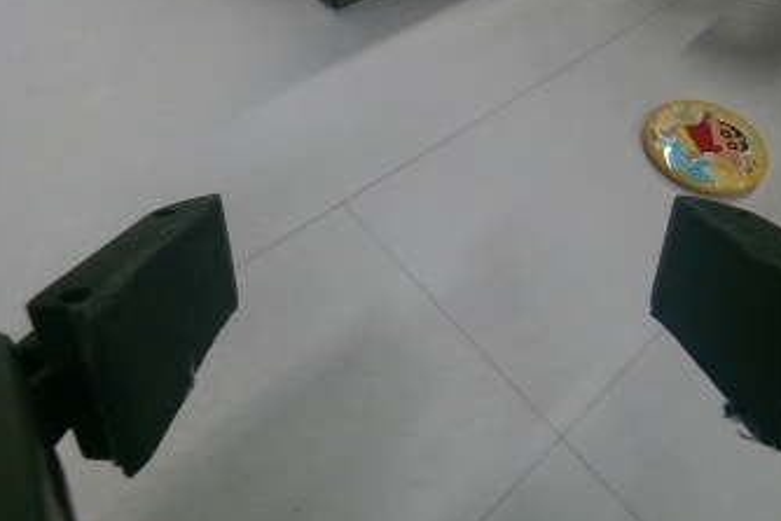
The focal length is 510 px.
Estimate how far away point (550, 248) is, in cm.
15.9
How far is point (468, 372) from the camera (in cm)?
13.7
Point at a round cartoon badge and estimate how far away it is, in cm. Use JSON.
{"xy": [707, 148], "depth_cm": 17.8}
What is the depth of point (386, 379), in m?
0.134
